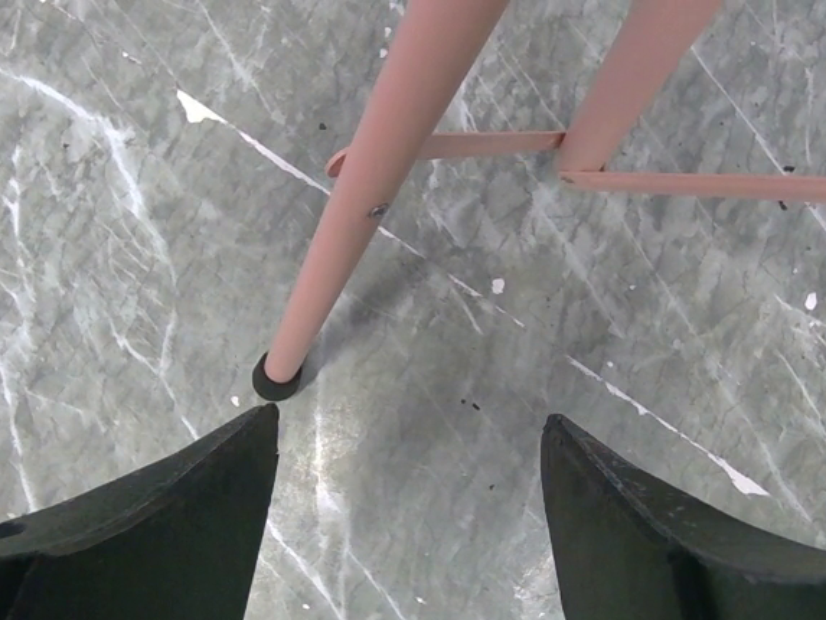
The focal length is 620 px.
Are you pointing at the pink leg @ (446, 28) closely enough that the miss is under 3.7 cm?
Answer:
No
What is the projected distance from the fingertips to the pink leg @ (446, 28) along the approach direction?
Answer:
About 2.5 cm, forward only.
